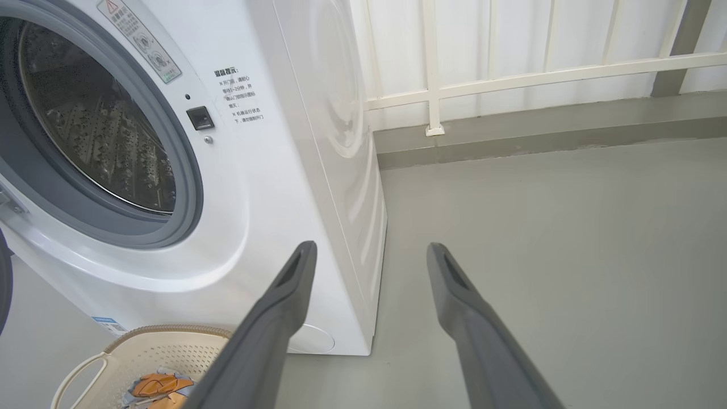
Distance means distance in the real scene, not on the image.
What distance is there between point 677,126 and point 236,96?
47.70 inches

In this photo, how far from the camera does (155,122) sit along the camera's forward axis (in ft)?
0.915

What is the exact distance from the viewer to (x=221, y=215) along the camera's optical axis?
348 mm

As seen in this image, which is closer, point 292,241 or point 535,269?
point 292,241

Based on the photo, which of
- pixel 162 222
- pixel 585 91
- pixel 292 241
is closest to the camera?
pixel 292 241

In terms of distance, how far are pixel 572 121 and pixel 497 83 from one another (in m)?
0.274

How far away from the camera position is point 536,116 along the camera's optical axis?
0.985m

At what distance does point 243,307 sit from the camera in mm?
429

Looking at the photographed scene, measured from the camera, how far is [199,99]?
0.863 ft

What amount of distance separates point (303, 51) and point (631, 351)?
0.616m

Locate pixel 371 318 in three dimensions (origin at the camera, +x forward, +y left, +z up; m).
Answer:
(0.499, -0.011, -0.204)

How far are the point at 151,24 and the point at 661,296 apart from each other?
79.9 centimetres

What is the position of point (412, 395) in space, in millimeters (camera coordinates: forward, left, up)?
(430, -73, -296)

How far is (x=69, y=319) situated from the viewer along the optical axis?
633 millimetres

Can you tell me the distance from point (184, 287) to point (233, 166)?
9.83 inches

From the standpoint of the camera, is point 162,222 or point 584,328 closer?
point 162,222

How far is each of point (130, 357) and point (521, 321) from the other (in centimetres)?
69.7

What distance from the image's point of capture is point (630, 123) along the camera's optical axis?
823 millimetres

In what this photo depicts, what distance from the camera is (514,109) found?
1032 millimetres

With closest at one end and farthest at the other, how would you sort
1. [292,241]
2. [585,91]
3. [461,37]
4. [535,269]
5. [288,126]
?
[288,126] → [292,241] → [535,269] → [461,37] → [585,91]

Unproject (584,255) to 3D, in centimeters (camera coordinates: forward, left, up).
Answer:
(56.7, -44.9, -10.6)

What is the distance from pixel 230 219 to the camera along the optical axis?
34.6 cm

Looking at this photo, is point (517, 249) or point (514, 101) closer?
point (517, 249)
